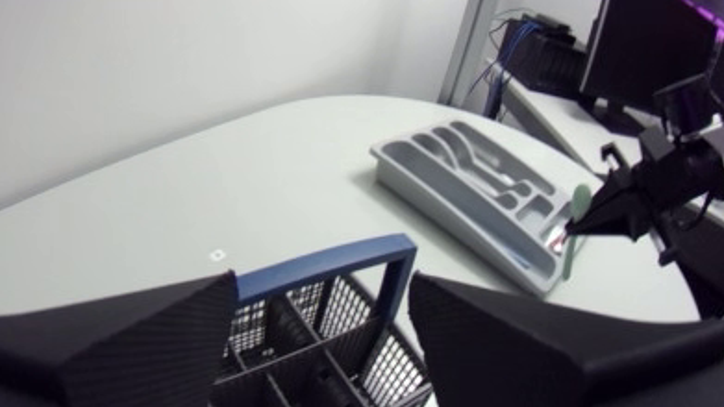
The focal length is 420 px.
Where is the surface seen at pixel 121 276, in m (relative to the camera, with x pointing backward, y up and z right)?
(-0.434, -0.091, -0.282)

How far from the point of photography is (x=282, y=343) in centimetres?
36.4

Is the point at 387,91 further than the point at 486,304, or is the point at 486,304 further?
the point at 387,91

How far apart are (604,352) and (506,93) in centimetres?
156.5

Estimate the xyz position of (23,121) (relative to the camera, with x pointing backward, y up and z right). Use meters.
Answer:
(-0.431, 0.107, -0.463)

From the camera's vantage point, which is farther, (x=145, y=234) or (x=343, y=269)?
(x=145, y=234)

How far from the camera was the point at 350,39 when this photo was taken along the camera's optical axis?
953 mm

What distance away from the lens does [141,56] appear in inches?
21.57

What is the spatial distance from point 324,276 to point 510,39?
1.429 meters

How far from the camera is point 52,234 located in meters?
0.445

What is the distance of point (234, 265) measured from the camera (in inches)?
19.58

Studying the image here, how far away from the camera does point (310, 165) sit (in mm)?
703

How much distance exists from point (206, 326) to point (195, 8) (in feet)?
2.091

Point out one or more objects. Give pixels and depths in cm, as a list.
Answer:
- basket (306, 376): 32.5 cm

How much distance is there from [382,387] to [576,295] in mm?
382

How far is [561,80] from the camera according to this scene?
1354 mm

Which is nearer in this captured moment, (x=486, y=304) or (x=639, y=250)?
(x=486, y=304)

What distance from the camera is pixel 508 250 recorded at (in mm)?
632
